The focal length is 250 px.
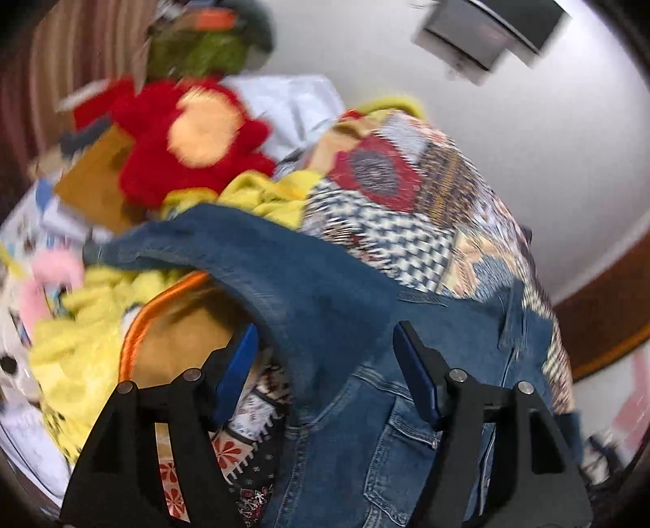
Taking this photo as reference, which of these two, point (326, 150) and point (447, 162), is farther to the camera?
point (447, 162)

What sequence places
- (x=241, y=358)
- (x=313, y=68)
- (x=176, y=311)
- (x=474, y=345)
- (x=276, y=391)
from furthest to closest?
(x=313, y=68)
(x=474, y=345)
(x=276, y=391)
(x=176, y=311)
(x=241, y=358)

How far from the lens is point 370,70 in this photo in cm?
105.7

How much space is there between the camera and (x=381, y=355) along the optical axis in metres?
0.264

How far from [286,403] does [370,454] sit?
0.343 feet

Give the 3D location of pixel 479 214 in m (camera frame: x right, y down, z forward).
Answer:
(0.379, -0.115, 0.530)

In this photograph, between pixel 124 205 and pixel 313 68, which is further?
pixel 313 68

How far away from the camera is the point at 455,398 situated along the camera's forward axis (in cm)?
6.2

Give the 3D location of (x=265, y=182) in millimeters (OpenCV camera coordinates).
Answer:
(-99, -127, 381)

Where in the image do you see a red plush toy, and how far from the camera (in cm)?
[195, 138], 30.8 cm

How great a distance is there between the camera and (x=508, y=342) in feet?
0.919

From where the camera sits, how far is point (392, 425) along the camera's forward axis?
0.218 metres

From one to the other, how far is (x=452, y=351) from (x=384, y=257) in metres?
0.158

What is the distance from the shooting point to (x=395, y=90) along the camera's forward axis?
110.4 centimetres

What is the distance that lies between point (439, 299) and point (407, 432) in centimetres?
19.1

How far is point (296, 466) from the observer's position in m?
0.179

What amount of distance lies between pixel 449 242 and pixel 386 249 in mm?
128

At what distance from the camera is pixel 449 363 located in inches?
10.48
